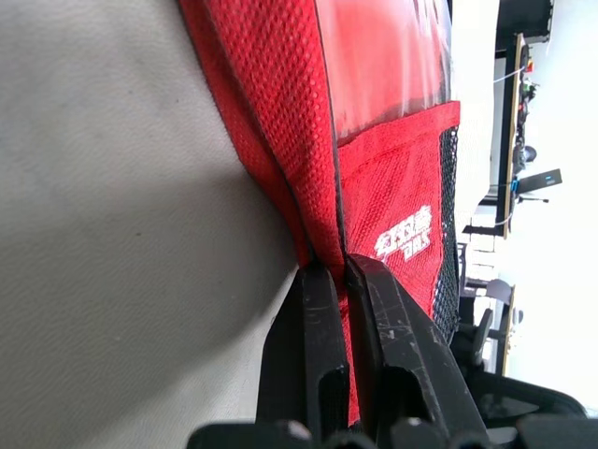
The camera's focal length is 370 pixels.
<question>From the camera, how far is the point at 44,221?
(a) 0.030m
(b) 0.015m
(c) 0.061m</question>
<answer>(c) 0.061m</answer>
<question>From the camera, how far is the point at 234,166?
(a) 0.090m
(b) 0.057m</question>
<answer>(a) 0.090m</answer>
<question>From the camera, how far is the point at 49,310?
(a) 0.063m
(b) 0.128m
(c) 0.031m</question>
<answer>(a) 0.063m</answer>
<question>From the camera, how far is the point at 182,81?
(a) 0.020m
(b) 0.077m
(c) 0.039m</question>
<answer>(b) 0.077m</answer>
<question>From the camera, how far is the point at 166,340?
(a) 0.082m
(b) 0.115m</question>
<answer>(a) 0.082m</answer>
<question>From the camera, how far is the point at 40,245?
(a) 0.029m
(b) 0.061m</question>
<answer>(b) 0.061m</answer>
